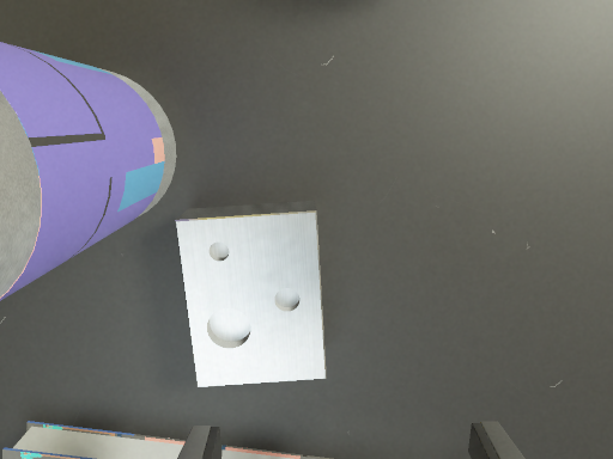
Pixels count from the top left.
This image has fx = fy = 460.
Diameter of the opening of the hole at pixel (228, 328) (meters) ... 0.015
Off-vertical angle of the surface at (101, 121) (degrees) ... 0
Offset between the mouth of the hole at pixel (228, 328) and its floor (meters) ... 0.005
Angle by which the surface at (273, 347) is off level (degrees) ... 0
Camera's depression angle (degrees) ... 77
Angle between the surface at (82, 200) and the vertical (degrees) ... 0
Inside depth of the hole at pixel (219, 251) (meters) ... 0.004
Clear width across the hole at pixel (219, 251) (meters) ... 0.007
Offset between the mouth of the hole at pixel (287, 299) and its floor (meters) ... 0.004
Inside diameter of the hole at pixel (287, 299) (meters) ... 0.009
